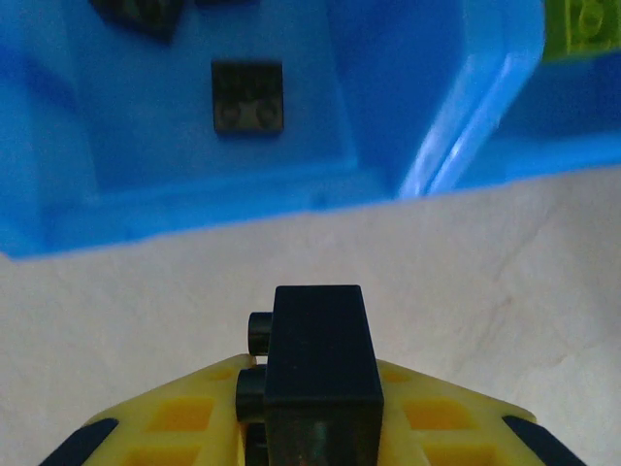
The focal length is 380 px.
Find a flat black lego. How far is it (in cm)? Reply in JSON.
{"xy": [247, 95], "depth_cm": 17.2}
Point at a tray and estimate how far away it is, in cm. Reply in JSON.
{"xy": [388, 87], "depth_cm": 13.6}
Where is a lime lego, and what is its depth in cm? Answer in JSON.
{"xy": [584, 23], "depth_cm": 19.2}
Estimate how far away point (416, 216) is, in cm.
21.2
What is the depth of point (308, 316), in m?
0.081
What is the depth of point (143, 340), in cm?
19.5
